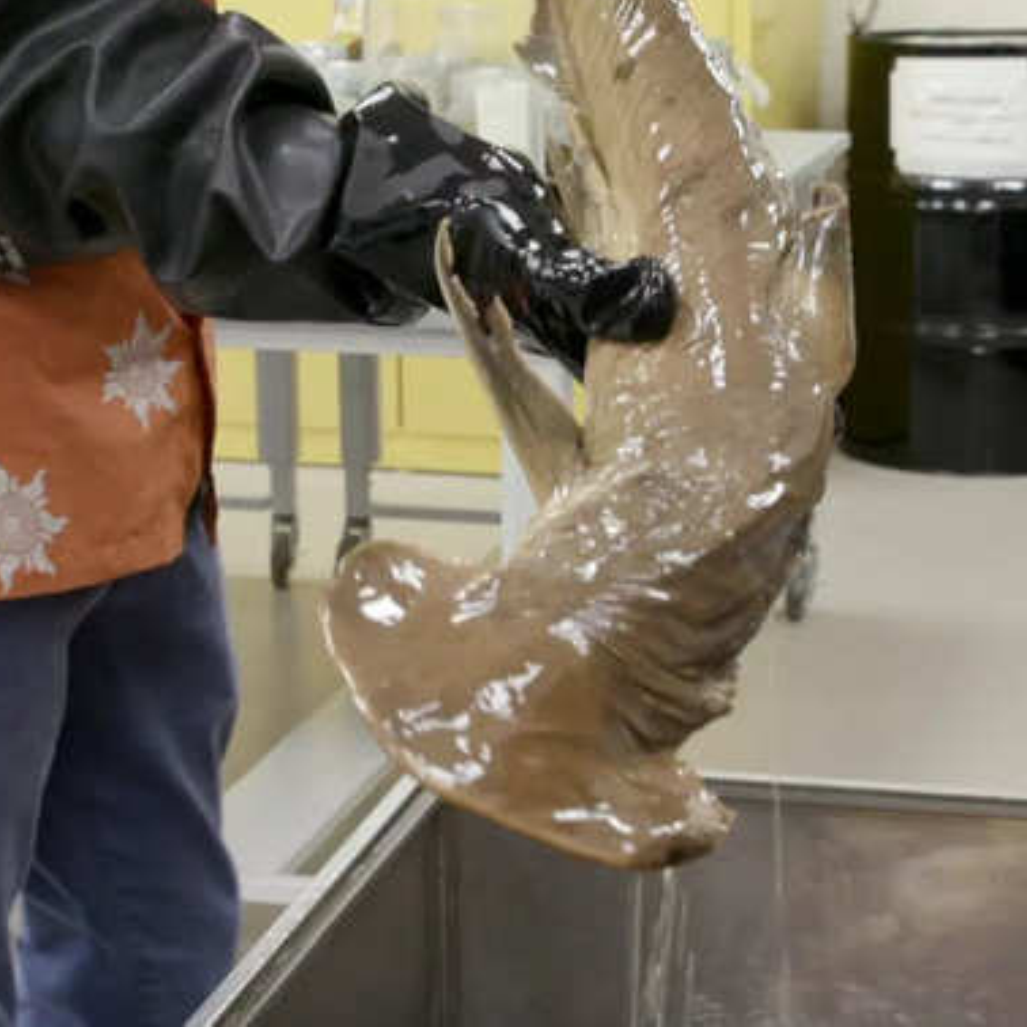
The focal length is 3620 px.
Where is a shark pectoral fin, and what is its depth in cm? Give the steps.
Pixel: (512, 384)
Endpoints: (436, 237), (563, 479)
Span in pixels = sqrt((563 - 436)^2 + (479 - 237)^2) = 273 px
True span: about 16.8 cm
Depth = focal length * true span / span in pixels = 3620 * 16.8 / 273 = 222.8 cm
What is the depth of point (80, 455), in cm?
266.2
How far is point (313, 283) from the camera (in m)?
2.35
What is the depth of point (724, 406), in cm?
221.9
